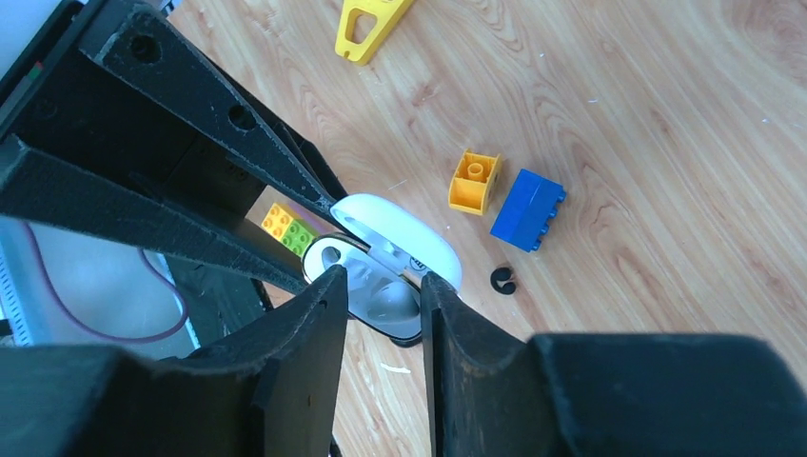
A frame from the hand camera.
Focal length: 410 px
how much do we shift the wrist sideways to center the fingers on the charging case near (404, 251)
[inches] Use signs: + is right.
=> +0.3
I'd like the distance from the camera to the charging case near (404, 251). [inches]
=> 5.6
